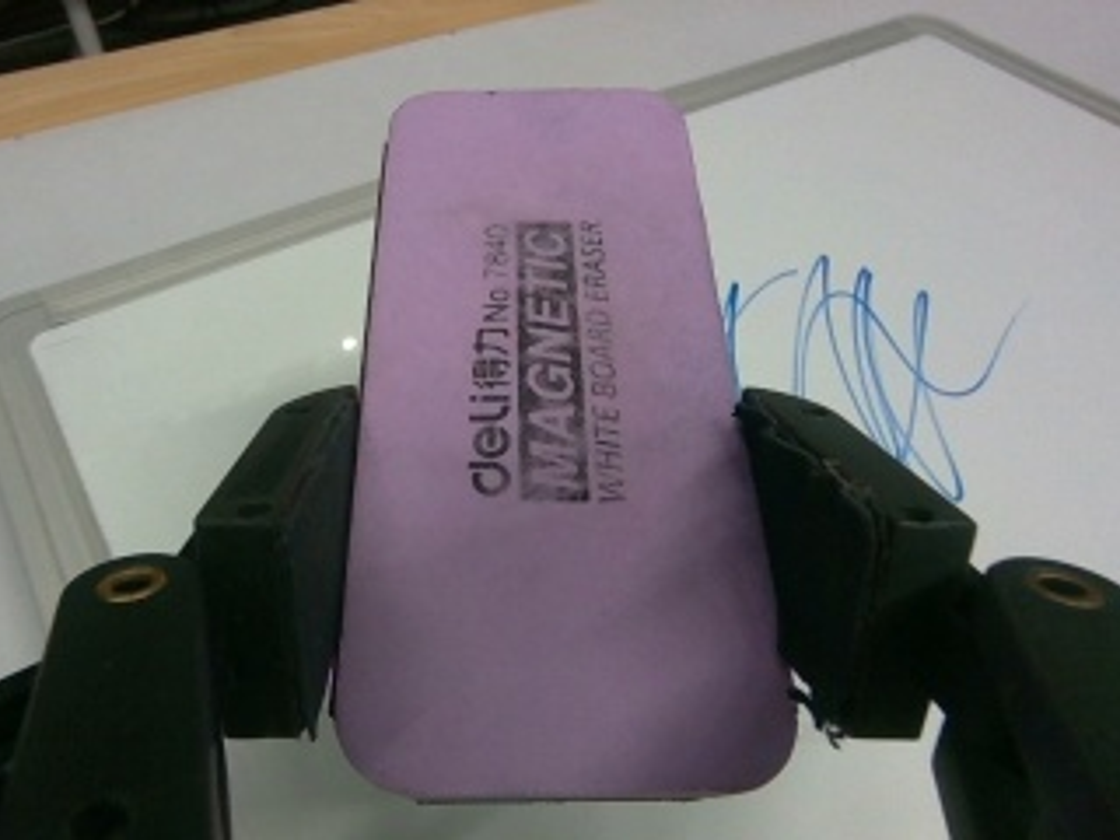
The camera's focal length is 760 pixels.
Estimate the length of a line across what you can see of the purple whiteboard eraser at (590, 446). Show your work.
Physical size ≈ 4.6 cm
Endpoints: (362, 446), (740, 446)
Apparent size = 740 − 362 = 378 px
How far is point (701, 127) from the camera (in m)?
0.306
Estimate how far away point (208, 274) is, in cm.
23.8
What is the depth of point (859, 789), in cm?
15.5
